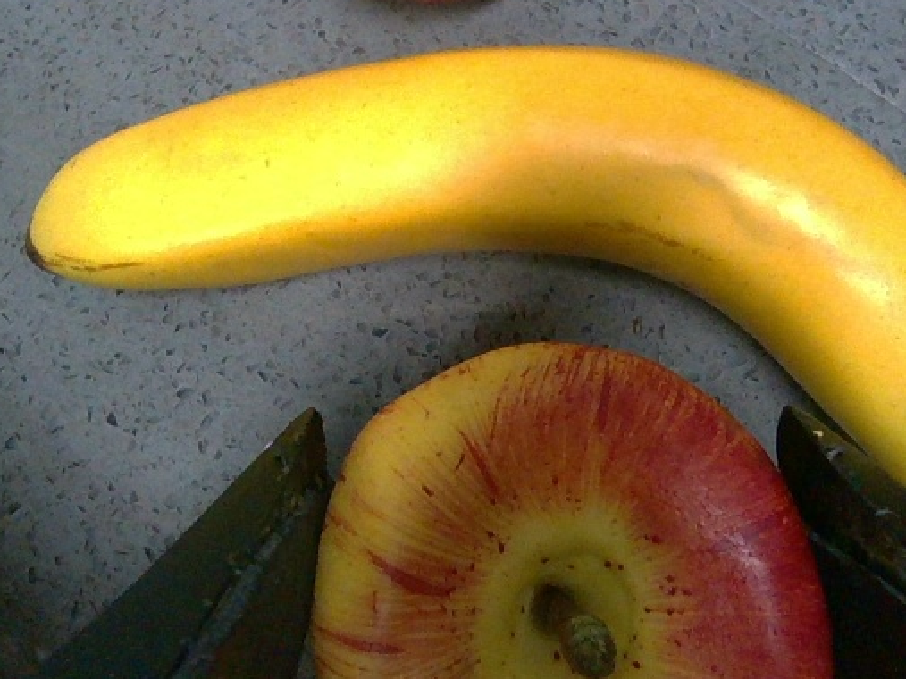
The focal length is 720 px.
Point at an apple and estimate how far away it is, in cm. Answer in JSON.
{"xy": [572, 529], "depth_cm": 7.8}
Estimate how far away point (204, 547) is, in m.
0.070
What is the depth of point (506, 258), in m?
0.156
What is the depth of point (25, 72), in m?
0.186
